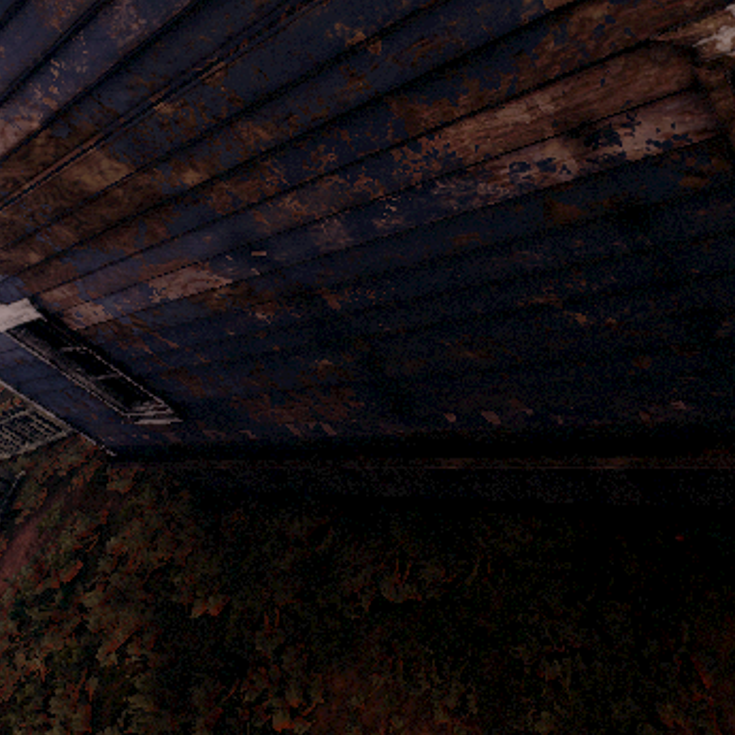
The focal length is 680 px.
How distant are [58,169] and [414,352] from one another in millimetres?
2238

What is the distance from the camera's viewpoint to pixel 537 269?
117 inches

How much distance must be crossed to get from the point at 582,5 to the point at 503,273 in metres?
1.37

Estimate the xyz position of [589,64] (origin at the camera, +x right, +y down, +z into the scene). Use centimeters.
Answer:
(73, -99, 206)

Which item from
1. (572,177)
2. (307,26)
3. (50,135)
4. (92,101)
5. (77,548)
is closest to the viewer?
(307,26)

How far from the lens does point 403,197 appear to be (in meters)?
2.92

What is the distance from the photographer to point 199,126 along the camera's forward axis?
118 inches

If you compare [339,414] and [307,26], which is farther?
[339,414]

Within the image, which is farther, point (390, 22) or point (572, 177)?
point (572, 177)

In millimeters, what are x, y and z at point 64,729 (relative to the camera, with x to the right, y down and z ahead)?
(-2982, 3493, 7756)

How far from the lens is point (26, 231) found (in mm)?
4473

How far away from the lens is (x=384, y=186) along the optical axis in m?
2.89

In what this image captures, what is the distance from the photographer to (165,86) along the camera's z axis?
9.45 ft

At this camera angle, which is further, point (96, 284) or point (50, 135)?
point (96, 284)

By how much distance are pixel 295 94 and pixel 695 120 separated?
152cm

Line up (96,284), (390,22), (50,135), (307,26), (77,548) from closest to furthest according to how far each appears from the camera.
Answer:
(390,22), (307,26), (50,135), (96,284), (77,548)

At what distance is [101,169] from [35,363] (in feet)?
12.2

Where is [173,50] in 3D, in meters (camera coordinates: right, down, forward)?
(-0.80, -1.32, 2.68)

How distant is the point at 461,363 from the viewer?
12.8ft

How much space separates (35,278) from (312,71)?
11.2 ft

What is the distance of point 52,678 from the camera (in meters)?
8.55

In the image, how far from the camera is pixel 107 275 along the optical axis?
4.63 meters

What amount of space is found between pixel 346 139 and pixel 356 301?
1.17 m
